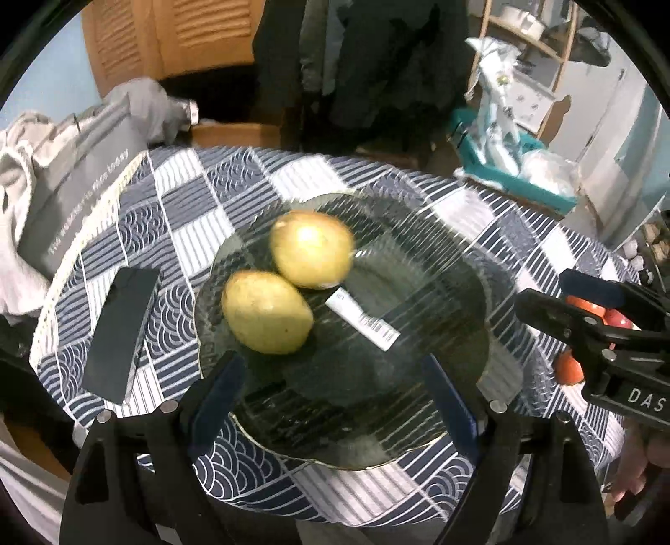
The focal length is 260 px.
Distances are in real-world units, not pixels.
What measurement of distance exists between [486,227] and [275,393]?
295mm

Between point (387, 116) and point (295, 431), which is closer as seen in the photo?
point (295, 431)

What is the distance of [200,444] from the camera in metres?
0.063

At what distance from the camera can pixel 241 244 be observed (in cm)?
23.4

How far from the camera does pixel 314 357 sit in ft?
0.719

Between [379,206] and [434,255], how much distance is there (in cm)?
7.6

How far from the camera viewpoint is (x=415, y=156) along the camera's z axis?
0.682 meters

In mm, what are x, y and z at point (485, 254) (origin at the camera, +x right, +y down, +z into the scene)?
(174, -32, 254)

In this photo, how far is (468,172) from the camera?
44.2 cm

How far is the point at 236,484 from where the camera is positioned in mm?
144

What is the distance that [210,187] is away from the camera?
0.304 metres

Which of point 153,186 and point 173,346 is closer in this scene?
point 173,346

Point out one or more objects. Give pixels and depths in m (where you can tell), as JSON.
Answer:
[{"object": "clear glass plate", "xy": [452, 293]}, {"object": "black phone", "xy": [121, 335], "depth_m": 0.198}, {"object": "barcode sticker", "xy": [362, 318], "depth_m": 0.240}, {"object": "grey bag", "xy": [79, 188]}]

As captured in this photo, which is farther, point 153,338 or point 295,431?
point 153,338

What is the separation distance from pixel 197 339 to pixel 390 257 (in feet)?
0.671

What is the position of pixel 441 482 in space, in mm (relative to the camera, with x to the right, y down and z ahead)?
(91, 168, 153)

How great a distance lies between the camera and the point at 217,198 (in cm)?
29.9

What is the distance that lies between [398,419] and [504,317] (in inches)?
5.66
